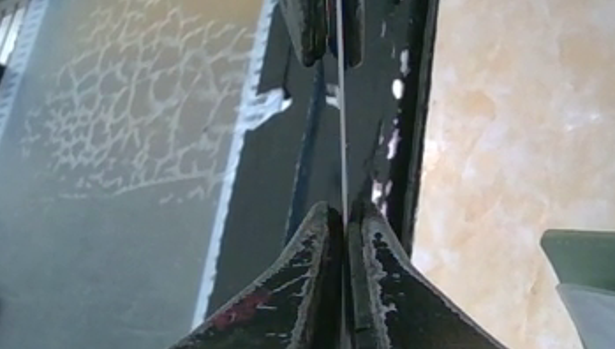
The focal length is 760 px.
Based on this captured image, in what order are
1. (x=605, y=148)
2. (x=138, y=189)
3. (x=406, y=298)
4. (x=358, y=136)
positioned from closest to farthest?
(x=406, y=298) < (x=605, y=148) < (x=358, y=136) < (x=138, y=189)

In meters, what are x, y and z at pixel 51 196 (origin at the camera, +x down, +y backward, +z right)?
(0.016, -0.613, -0.197)

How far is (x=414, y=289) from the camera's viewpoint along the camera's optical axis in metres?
0.101

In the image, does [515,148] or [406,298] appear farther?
[515,148]

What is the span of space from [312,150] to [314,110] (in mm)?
25

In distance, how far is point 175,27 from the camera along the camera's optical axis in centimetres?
57.8

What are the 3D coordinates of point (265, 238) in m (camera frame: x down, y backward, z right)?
(0.035, -0.425, -0.022)

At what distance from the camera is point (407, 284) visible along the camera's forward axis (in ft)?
0.336

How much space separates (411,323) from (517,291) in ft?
0.788

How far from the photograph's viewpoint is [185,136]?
514mm

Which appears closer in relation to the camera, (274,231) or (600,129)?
(600,129)

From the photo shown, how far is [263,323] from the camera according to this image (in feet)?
0.295

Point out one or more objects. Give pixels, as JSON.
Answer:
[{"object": "thin credit card", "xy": [340, 85]}]

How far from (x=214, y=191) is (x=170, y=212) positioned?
0.042m

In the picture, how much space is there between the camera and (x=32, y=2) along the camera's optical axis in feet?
2.615

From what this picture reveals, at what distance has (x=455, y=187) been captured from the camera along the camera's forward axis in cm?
35.5

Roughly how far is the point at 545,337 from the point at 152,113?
0.343 metres

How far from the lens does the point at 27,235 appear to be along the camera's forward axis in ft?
2.027
